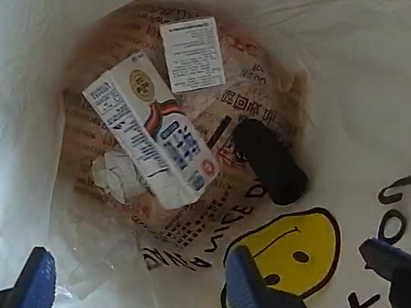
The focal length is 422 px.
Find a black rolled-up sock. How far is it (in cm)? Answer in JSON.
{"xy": [269, 169], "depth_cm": 33.3}
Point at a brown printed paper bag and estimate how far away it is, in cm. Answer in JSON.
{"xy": [256, 85], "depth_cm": 36.7}
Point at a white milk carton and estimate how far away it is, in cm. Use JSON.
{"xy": [150, 137], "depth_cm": 32.7}
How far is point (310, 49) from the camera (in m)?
0.278
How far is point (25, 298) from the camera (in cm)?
9.1
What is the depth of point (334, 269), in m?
0.239
